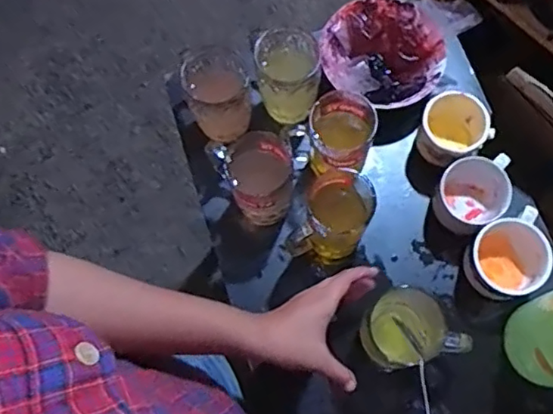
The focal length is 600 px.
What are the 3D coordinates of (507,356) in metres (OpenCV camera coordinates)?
(0.264, 0.171, 0.667)

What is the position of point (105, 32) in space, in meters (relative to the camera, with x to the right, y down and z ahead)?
(-0.477, -0.490, 1.700)

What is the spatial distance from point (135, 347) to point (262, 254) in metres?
0.24

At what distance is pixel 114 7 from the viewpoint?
1.72 m

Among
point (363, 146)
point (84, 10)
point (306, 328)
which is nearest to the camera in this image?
point (306, 328)

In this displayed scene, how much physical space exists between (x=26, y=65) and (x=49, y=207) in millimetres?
417

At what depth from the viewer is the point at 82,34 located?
170.5 centimetres

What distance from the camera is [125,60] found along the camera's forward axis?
5.549 ft

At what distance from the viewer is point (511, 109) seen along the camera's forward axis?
3.187 ft

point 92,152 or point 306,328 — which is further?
point 92,152

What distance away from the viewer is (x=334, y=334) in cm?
70.4

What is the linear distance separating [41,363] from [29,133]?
1.51 m

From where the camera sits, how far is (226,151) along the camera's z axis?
656mm

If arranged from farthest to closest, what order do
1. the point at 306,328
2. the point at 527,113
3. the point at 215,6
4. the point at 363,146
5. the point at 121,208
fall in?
the point at 215,6
the point at 121,208
the point at 527,113
the point at 363,146
the point at 306,328

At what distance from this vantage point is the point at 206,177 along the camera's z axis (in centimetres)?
75.0

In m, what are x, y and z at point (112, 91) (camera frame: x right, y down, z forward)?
(-0.455, -0.323, 1.688)

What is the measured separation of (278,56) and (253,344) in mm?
340

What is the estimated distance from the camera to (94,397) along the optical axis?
0.29 m

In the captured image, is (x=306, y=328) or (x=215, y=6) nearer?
(x=306, y=328)

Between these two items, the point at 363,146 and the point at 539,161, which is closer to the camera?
the point at 363,146

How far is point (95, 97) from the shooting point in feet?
5.52

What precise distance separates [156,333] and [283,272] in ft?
0.75

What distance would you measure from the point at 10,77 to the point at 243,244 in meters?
1.24
